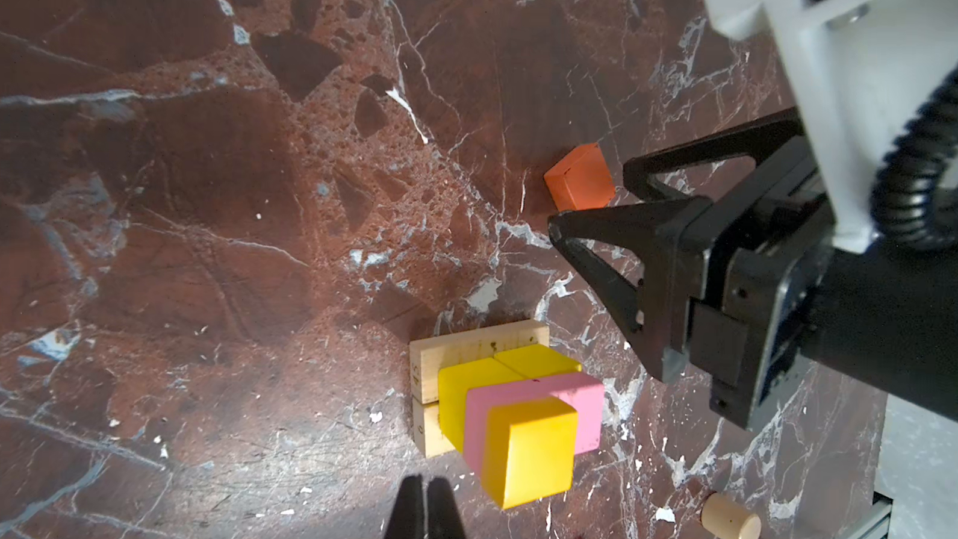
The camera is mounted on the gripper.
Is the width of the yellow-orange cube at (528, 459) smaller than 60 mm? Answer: yes
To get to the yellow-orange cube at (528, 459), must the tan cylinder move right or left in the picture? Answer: left
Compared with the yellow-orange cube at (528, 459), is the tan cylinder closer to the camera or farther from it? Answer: farther
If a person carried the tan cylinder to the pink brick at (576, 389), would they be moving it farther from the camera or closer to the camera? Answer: closer
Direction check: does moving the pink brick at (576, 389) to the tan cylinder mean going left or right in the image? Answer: right
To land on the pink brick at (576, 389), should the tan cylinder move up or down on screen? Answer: up
